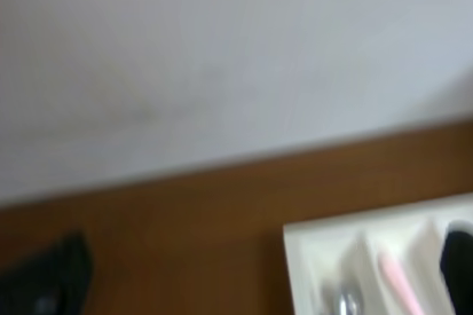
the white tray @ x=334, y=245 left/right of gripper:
Right.
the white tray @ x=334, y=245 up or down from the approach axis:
Down.
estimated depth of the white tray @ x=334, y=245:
442 mm.
